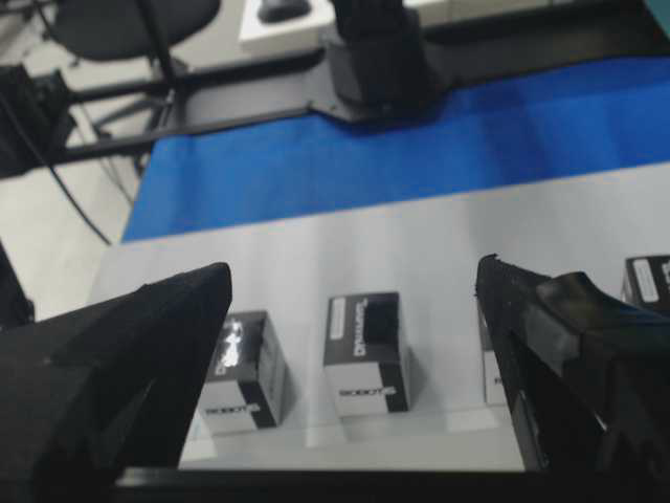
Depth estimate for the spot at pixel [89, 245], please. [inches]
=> 77.2 in
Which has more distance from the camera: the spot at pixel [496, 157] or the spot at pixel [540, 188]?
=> the spot at pixel [496, 157]
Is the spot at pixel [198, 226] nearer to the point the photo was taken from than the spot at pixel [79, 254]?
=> yes
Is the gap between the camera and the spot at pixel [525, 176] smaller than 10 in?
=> no
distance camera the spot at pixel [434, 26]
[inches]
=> 38.4 in
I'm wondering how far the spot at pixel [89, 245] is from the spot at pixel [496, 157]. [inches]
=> 59.2 in
